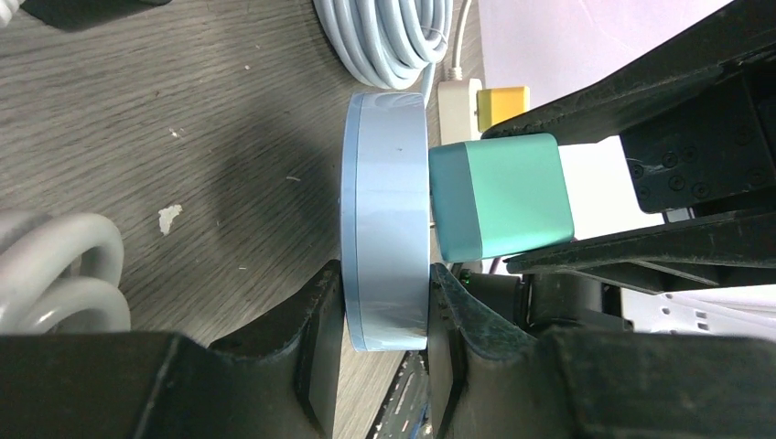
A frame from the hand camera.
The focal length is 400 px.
(1) Can you say whether the gripper must move left to come in line with the socket, which is not moving? True or false?
Solution: false
(2) Judging by the photo, are the gripper fingertips left of the yellow plug or right of it?
Solution: left
